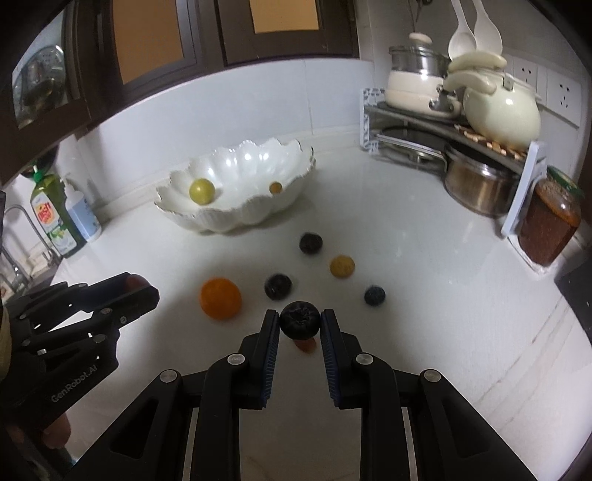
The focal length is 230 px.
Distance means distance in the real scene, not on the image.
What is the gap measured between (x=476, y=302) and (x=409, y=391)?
0.719 ft

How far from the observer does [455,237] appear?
0.279m

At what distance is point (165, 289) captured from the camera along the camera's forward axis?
267 mm

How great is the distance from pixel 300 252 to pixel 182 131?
407 millimetres

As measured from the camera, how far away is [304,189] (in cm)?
40.3

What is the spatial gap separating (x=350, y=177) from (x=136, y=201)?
0.520 meters

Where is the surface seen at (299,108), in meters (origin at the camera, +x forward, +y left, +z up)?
(0.464, -0.001, 0.346)

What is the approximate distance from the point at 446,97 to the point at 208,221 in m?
0.464

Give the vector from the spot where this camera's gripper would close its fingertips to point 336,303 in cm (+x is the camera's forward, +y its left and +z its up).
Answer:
(10.1, -3.8, -1.5)

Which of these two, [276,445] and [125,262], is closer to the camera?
[276,445]

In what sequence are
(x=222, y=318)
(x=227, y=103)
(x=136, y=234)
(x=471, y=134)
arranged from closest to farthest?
1. (x=222, y=318)
2. (x=471, y=134)
3. (x=136, y=234)
4. (x=227, y=103)

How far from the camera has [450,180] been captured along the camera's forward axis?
0.340 meters

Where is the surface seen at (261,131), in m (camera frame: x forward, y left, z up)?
(0.479, 0.088, 0.291)

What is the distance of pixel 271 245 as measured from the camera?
304 mm

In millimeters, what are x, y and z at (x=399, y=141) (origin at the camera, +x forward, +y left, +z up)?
(388, -202, 226)

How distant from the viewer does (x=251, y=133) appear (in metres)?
0.475

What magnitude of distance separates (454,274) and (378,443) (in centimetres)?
26.1

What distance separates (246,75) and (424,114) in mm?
376

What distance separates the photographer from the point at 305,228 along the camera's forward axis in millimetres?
323

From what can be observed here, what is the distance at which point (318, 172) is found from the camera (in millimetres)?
452

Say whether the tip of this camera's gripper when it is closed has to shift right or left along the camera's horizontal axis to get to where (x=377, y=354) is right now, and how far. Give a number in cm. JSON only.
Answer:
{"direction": "right", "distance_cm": 7.0}

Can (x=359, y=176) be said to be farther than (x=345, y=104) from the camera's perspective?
No

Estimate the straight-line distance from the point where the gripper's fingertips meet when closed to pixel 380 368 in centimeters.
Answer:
6.6

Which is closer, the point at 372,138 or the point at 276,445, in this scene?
the point at 276,445

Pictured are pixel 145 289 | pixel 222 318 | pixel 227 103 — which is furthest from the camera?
pixel 227 103

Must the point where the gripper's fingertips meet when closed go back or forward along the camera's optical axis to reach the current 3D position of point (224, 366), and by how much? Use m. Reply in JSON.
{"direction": "back", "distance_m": 0.059}

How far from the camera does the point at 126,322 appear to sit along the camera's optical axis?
4.27 inches
